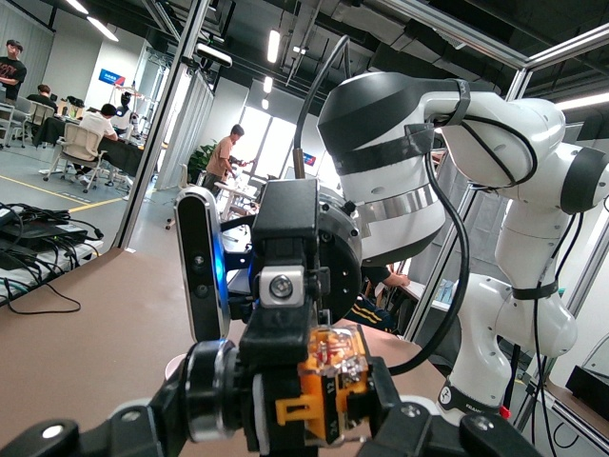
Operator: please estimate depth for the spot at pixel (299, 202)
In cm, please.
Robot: 17.7 cm
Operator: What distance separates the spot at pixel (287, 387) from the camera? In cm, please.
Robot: 12.4 cm
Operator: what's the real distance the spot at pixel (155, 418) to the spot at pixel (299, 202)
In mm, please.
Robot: 105 mm
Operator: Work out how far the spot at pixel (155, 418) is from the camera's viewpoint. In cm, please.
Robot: 11.4 cm
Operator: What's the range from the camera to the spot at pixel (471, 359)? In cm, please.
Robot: 86.7 cm
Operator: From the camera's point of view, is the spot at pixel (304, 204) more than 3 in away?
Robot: yes
